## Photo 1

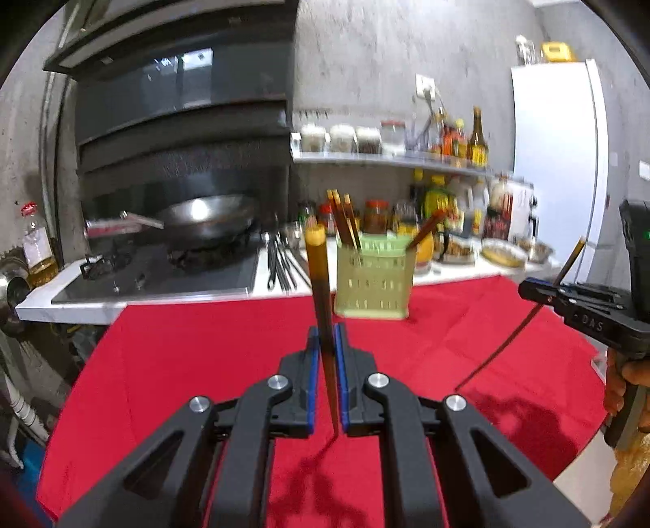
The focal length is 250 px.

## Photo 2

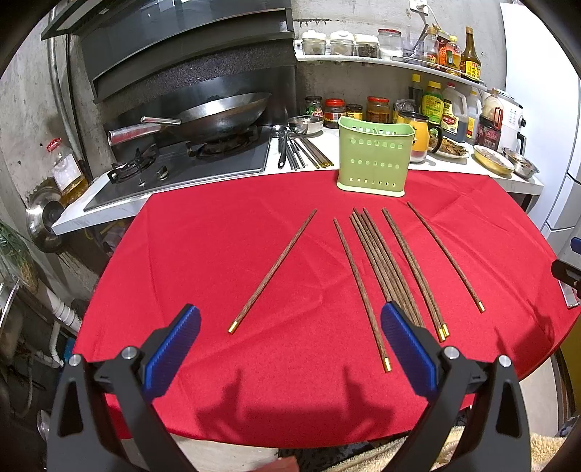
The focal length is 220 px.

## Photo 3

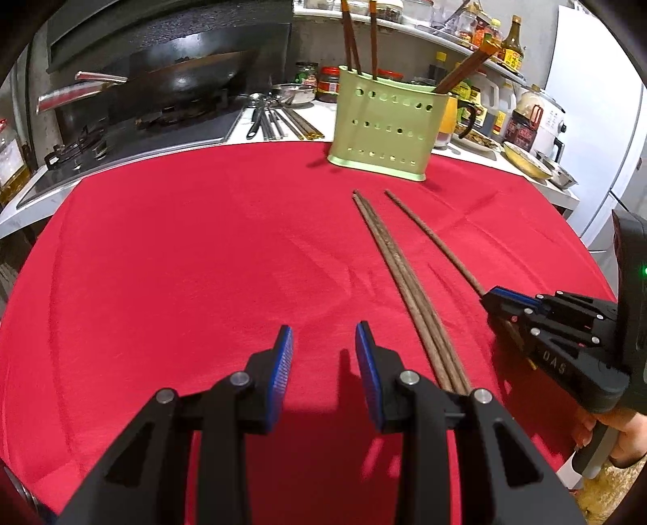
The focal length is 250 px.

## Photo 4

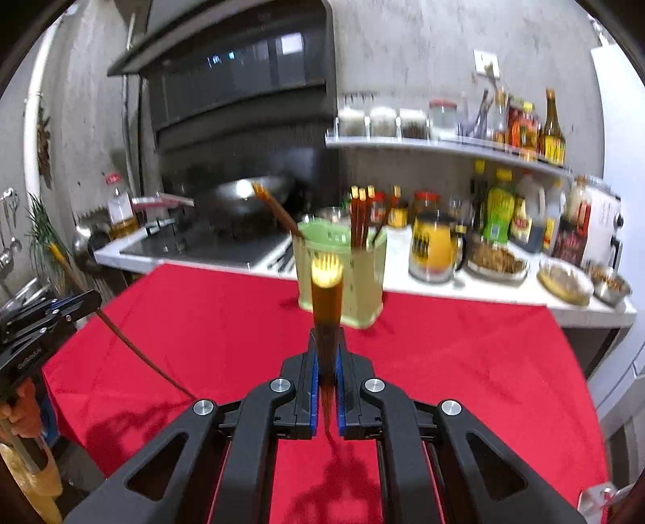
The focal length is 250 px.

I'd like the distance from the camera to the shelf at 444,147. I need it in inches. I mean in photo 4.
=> 21.7 inches
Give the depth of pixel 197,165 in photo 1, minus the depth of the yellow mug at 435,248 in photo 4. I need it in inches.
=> 11.2 inches
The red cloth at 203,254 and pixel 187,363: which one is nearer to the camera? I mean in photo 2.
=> pixel 187,363
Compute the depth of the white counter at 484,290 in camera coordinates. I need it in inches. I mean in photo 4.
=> 17.7 inches
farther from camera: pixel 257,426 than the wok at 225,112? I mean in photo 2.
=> no
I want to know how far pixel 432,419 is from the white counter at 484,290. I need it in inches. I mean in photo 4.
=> 19.3 inches
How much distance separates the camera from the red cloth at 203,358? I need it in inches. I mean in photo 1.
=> 13.2 inches
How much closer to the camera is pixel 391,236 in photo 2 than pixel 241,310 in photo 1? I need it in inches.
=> 4.9 inches
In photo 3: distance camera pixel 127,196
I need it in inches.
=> 9.6 inches
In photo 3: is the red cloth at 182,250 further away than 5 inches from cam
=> yes
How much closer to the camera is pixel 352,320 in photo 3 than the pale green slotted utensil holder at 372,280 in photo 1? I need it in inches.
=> 9.6 inches
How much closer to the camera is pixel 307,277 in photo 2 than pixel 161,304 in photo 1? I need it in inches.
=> 6.5 inches
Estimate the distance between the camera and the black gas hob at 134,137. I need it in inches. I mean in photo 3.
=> 15.2 inches
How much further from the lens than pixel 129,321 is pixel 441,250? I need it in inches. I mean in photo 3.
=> 3.2 inches
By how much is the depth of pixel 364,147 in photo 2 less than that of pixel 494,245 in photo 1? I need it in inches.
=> 14.9 inches
